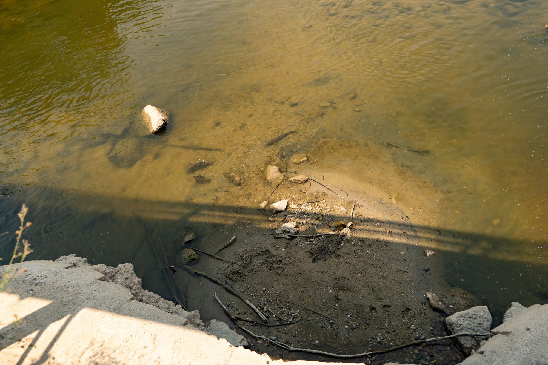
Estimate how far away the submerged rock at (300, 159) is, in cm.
689.5
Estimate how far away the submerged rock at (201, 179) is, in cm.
685.2
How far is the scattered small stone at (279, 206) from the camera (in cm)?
590.6
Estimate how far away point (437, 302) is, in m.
4.48
